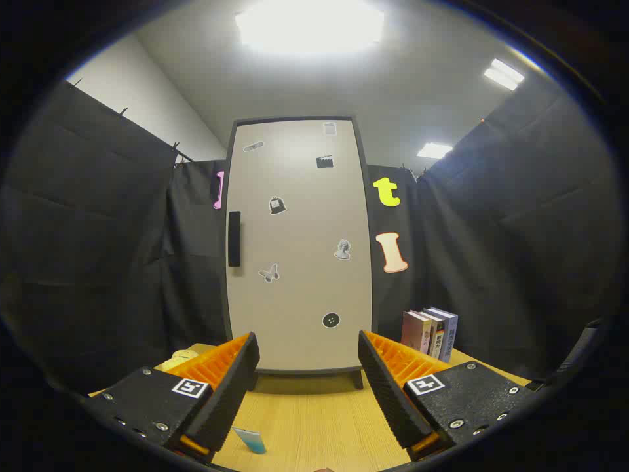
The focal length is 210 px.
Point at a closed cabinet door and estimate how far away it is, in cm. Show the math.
Location: (299, 249)
Edges: (227, 245), (370, 244)
Apparent span = √((370 - 227)² + (245 - 244)²) = 143 px
Real span ≈ 32.9 cm
Distance = focal length × real span / apparent span = 210 × 32.9 / 143 = 48.3 cm
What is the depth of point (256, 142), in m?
0.525
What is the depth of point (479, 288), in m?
0.799
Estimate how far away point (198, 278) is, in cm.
107.5
